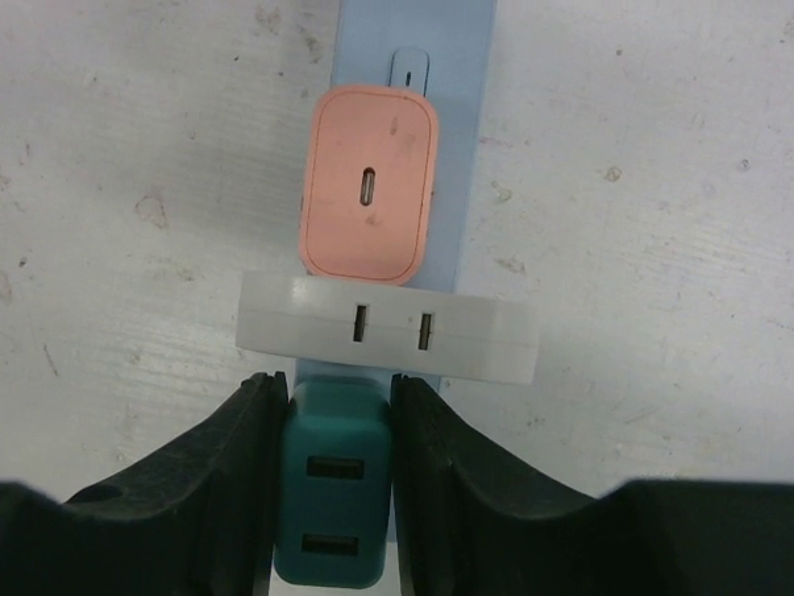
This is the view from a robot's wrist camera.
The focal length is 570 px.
what side of the white adapter @ (385, 330) is the gripper on, horizontally speaking, in this image? left
Looking at this photo, which direction (right or left) should the gripper shift to avoid the socket @ (410, 66)? left
Looking through the camera, how would the socket @ (410, 66) have to move, left/right, up/down and forward/back, to end up at the teal plug @ (331, 508)? (in inches) 0.8 to the left, 4.4 down and 1.4 back
Straight-line from the fingertips, is the salmon-pink charger @ (369, 185) at most 3.3 inches away? Yes.
